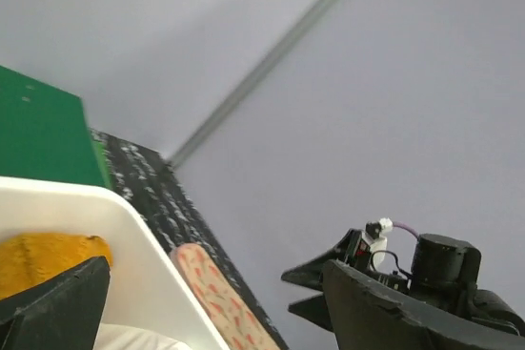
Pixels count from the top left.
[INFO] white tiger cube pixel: Not found
[INFO] orange garment position in the image: (25, 261)
